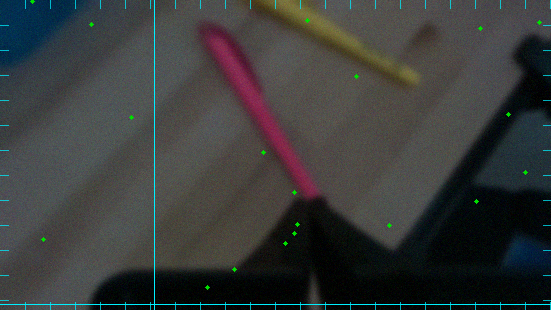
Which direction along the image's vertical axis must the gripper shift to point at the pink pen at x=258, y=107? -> It's up.
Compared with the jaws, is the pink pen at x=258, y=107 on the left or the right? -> The answer is left.
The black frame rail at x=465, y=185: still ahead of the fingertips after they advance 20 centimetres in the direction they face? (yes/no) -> No
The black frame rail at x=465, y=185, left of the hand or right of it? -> Right, as far as I can tell.
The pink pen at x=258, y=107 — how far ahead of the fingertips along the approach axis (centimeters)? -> Close to 8.0 centimetres.
